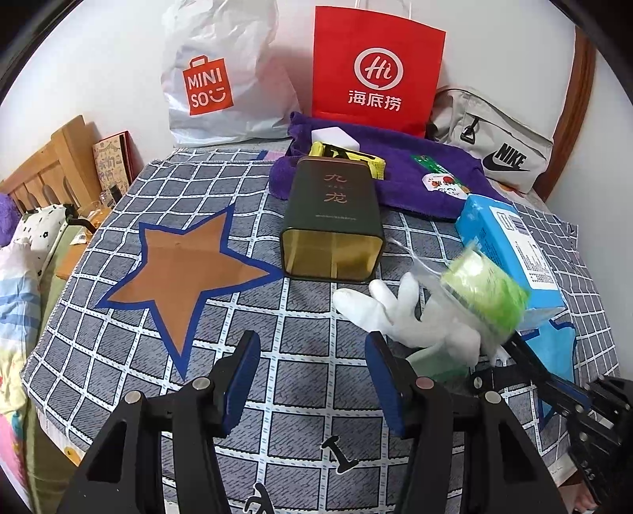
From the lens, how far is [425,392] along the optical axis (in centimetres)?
7.0

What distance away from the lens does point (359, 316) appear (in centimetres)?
19.1

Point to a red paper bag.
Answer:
(376, 71)

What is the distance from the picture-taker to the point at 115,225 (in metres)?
0.240

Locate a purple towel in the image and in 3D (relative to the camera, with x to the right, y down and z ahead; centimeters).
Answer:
(411, 174), at (15.8, -16.1, 34.2)

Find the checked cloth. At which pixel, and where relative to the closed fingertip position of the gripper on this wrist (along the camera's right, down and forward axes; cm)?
[237, 185], offset (-10.1, -15.4, 16.9)

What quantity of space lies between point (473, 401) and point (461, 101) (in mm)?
517

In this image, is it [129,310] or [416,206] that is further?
[416,206]

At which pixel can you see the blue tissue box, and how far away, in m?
(510, 245), 0.185 m

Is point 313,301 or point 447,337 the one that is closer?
point 447,337

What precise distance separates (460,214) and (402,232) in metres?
0.089

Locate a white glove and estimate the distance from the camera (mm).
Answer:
[400, 312], 182 mm

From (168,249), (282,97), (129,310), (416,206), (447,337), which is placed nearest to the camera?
(447,337)

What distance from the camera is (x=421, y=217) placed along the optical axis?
0.281m

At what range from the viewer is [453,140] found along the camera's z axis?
37.4 cm

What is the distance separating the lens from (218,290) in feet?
0.671

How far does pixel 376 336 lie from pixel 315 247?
9.4 cm

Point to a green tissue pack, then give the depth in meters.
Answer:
(484,292), 0.144 meters

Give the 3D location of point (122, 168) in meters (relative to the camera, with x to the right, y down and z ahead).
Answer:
(-0.573, -0.320, 0.512)

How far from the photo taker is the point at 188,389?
0.229ft

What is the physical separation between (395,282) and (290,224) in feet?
0.376

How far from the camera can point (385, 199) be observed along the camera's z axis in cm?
27.1

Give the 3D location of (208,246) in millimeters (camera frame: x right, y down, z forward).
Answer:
(-108, -30, 234)
